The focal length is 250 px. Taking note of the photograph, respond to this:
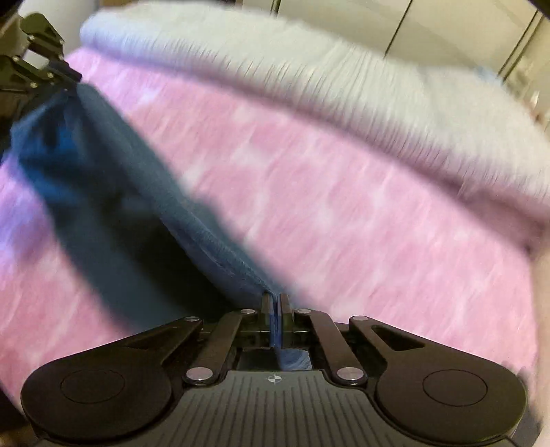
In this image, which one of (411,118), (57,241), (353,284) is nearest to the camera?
(57,241)

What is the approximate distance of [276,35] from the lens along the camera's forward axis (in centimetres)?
62.3

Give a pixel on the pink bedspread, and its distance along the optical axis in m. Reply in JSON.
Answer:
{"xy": [343, 206], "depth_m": 0.454}

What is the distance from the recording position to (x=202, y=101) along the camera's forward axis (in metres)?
0.531

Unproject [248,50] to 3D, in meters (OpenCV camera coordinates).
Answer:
(-0.055, -0.484, 0.536)

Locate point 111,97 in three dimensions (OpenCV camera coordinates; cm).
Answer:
(-41.0, -35.8, 49.5)

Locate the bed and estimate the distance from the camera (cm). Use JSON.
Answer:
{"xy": [321, 189], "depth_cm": 46.2}

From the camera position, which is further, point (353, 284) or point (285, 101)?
point (285, 101)

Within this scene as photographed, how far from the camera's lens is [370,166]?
1.743ft

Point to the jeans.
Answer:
(113, 179)

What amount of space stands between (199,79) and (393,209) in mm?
588

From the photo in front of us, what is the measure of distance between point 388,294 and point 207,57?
69.7 centimetres

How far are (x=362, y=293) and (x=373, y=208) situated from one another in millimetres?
183

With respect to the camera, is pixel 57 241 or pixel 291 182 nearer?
pixel 57 241

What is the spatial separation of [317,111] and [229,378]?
2.041 feet

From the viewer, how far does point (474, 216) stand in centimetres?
55.3

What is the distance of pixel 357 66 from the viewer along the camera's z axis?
0.611 metres

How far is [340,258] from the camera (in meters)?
0.395

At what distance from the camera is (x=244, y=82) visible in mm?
568

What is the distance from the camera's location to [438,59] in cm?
111.4
